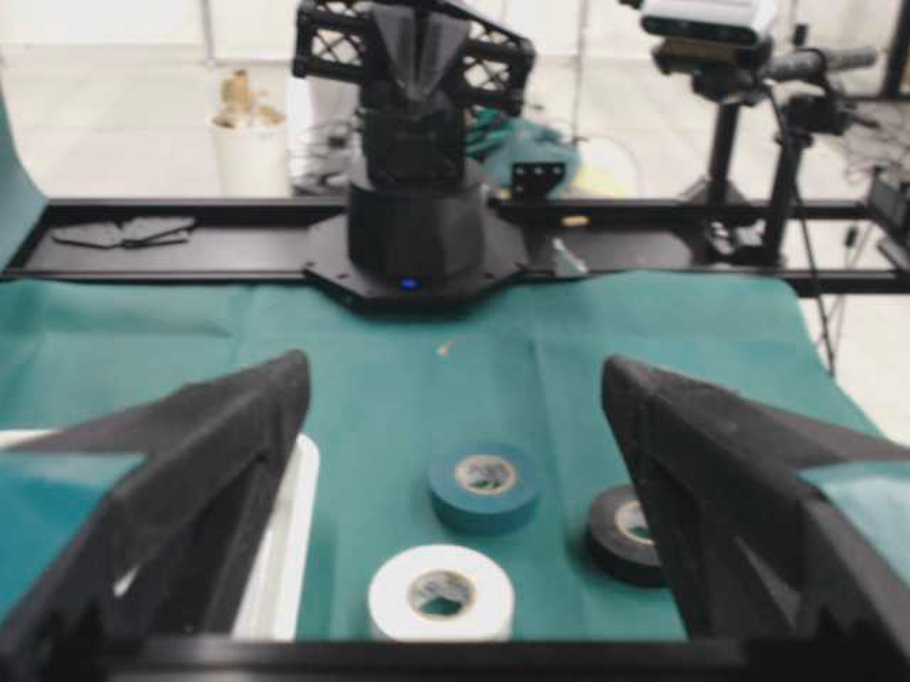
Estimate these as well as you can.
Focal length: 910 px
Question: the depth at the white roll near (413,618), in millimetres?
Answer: Estimated at 467 millimetres.

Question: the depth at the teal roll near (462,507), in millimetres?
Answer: Estimated at 543 millimetres.

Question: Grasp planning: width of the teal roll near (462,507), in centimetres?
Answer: I'd estimate 6.9 centimetres.

